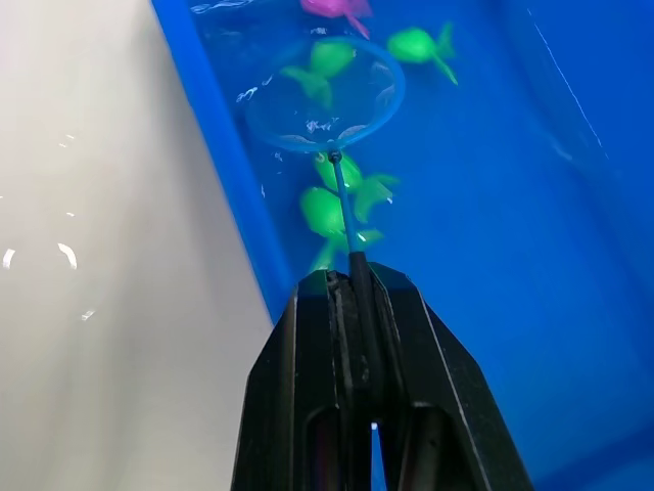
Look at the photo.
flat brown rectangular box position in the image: not in this picture
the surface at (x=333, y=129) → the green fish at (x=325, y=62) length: 32 mm
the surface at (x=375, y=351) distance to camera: 65 mm
